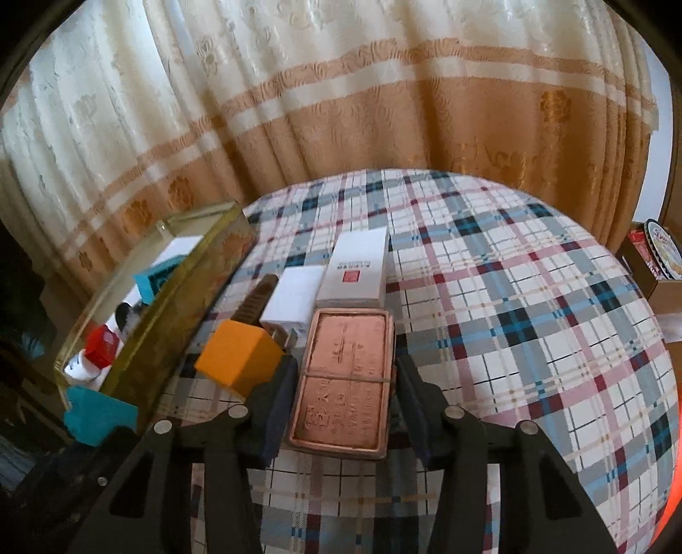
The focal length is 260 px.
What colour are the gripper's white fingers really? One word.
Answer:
Black
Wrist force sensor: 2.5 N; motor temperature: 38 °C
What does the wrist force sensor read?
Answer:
The wrist force sensor reads 2.5 N.
What depth does the camera see the copper-coloured flat tin at (345, 379) at, in cm?
Answer:
Approximately 10.9 cm.
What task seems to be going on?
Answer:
Sorting small items on a table
What's the distance to the white box at (294, 298) from the camera position, in cm?
Answer:
Approximately 18.1 cm.
Looking at this photo, what's the depth of the point at (381, 111), in cm?
Answer:
Approximately 29.6 cm.
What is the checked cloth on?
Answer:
The table
From where this photo was taken, how far away is the tabletop at (511, 298), in cm?
Answer:
Approximately 14.9 cm.
